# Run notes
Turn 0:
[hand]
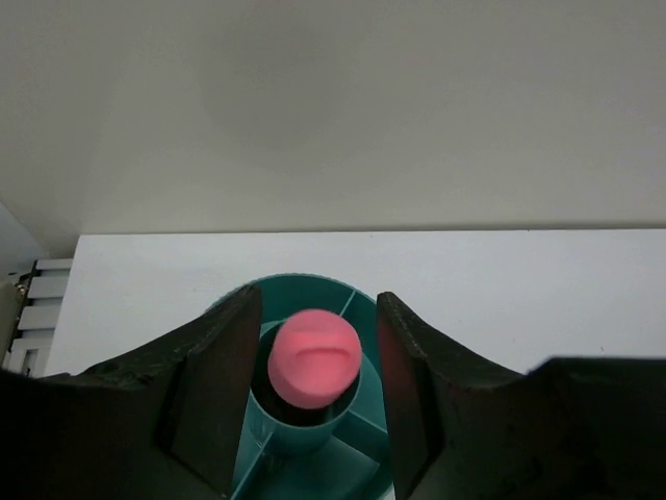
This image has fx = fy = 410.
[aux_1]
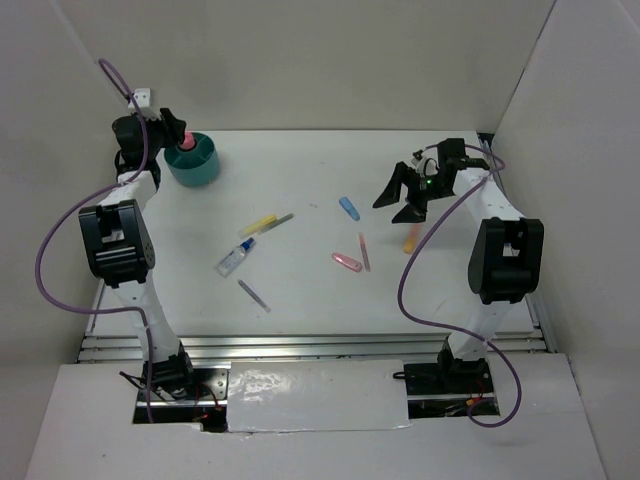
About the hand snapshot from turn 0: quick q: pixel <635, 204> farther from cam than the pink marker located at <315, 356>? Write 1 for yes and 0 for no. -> 1
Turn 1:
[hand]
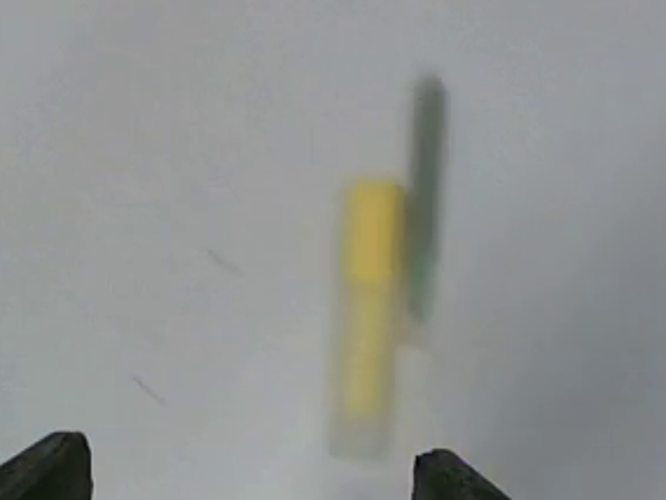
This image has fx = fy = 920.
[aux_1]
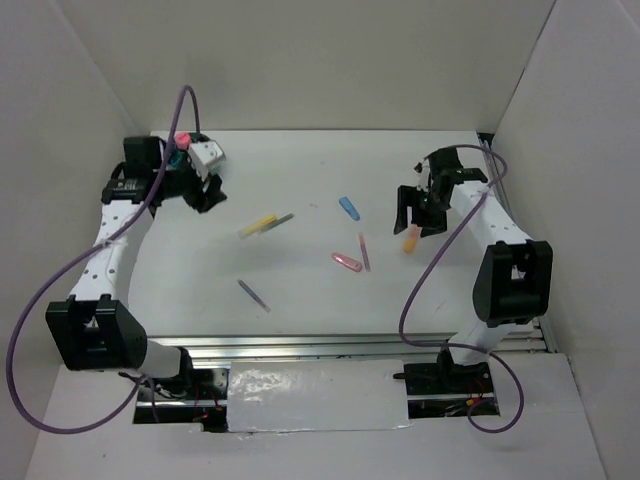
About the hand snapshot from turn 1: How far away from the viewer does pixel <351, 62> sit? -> about 17.2 inches
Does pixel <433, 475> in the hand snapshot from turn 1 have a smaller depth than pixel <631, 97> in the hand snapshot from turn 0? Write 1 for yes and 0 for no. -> 1
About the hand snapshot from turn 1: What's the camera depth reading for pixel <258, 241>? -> about 16.5 inches
